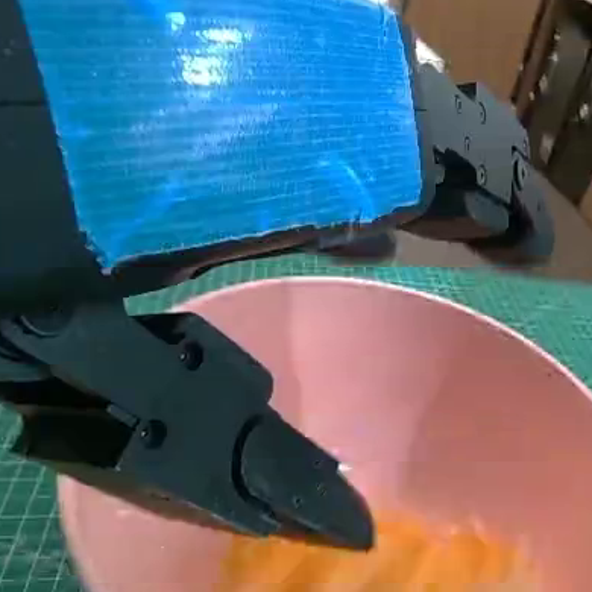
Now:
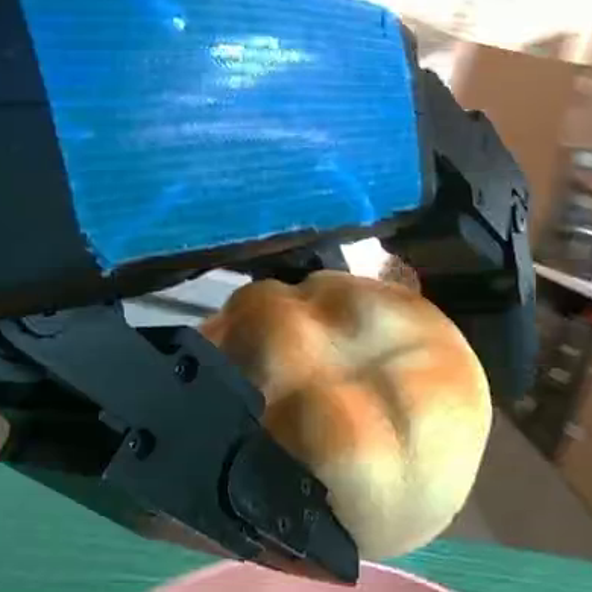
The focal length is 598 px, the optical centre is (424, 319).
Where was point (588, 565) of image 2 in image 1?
out of view
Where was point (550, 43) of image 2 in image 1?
out of view
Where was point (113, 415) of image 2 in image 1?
on the gripper
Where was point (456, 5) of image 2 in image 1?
out of view
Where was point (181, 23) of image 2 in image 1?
on the gripper
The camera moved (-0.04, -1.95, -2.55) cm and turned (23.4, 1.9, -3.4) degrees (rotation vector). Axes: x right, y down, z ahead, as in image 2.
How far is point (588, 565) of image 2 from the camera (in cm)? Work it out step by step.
Same point in image 1: out of view, so can't triangulate
Estimated depth ≈ 56.1 cm
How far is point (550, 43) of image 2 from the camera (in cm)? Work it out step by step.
Same point in image 1: out of view, so can't triangulate
Estimated depth ≈ 361.2 cm
